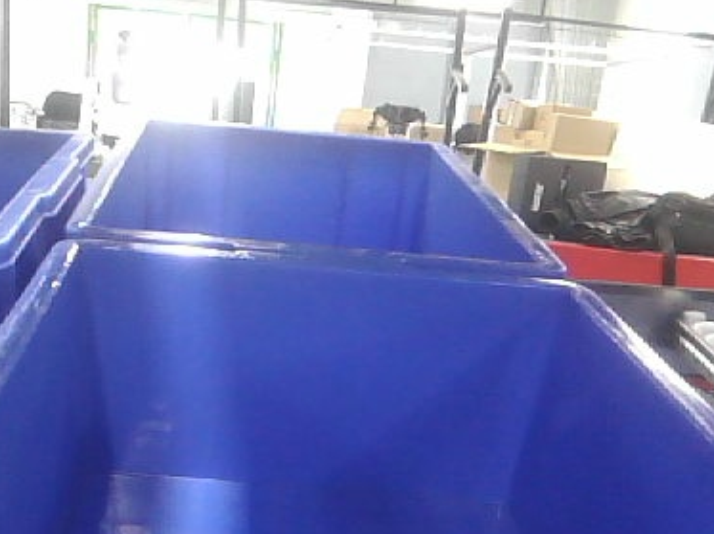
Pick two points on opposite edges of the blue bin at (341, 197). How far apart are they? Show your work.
Actual size ≈ 34.0 cm
Edges: (105, 176), (511, 213)
Apparent size = √((511 − 105)² + (213 − 176)²) = 408 px
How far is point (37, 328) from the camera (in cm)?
48.8
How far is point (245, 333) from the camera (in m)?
0.635
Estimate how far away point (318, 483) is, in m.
0.680
